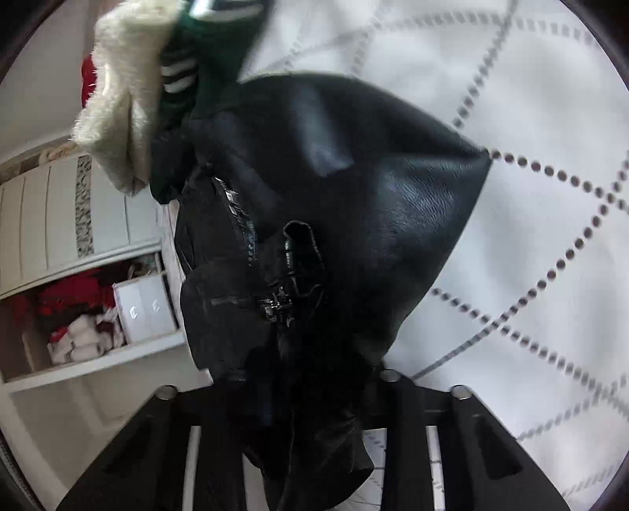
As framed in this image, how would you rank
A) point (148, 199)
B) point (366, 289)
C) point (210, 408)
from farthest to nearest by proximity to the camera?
point (148, 199)
point (366, 289)
point (210, 408)

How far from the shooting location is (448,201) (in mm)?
69

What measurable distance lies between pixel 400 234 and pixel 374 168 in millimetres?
24

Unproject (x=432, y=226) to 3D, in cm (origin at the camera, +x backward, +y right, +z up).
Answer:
(-7.4, 4.0, 1.3)

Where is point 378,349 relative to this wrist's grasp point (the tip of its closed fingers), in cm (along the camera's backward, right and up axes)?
(3.8, 2.5, 0.3)

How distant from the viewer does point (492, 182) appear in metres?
0.064

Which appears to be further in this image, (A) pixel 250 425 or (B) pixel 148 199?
(B) pixel 148 199

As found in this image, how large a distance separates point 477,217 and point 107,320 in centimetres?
223.1

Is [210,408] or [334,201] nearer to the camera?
[210,408]

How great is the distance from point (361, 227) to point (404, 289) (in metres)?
0.028

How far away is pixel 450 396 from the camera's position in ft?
0.224

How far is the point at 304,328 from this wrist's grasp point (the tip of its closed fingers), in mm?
40

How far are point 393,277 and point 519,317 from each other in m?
0.054

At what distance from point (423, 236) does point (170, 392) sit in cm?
10.4

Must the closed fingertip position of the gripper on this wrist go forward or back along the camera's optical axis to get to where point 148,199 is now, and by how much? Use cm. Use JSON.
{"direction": "forward", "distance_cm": 153.5}

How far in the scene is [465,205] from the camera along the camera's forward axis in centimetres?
6.9

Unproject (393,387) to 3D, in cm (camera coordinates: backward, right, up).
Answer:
(-7.4, 2.8, -4.2)

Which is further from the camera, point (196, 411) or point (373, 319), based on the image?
point (373, 319)

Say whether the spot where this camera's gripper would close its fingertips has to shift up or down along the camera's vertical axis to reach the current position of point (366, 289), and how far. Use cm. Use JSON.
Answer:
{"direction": "up", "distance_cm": 2.8}

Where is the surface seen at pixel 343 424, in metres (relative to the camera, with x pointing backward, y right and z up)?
(-0.082, 0.012, -0.063)

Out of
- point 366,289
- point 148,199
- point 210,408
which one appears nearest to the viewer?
point 210,408

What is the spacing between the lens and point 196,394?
0.236 feet

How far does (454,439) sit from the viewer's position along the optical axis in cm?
5.1

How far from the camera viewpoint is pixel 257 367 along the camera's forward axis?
3.28 inches

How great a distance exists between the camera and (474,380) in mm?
84

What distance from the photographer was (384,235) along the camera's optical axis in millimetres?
78
